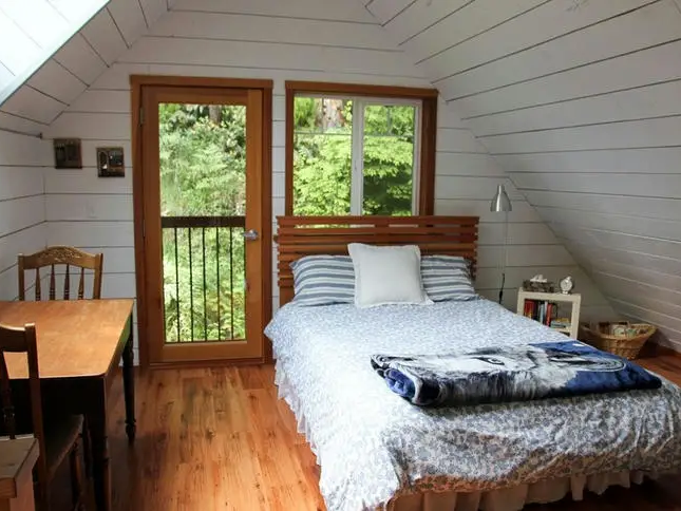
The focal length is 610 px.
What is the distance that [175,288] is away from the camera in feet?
12.9

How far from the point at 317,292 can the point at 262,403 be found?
700 mm

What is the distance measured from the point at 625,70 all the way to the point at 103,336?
232 centimetres

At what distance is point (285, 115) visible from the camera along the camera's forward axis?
3.85 m

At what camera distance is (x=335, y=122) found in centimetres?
404

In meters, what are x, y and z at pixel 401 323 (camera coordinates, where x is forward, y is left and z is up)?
(3.19, -0.32, -0.35)

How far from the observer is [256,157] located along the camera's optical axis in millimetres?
3858

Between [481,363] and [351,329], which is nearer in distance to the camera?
[481,363]

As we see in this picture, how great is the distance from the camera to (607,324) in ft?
14.8

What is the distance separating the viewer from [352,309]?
344 centimetres

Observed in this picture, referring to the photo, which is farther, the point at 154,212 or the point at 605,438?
the point at 154,212

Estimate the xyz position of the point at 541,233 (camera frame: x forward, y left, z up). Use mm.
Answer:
(4424, -1441, 156)

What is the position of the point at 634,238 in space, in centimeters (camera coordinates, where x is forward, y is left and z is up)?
(365, -174, 10)

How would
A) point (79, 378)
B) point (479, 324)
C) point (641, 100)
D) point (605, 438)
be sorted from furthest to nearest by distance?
point (479, 324) → point (641, 100) → point (605, 438) → point (79, 378)

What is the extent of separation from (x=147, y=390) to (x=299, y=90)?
2.04 m

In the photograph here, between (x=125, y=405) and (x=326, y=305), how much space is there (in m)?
1.21

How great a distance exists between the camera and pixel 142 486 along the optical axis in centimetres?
250

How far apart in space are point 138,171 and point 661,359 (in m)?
3.70

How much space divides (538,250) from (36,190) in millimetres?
3328

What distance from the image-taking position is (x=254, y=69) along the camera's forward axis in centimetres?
378

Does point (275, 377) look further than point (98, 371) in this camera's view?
Yes

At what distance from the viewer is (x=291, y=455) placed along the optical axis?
110 inches

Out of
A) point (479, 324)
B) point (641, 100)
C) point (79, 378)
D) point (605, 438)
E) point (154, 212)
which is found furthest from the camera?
point (154, 212)
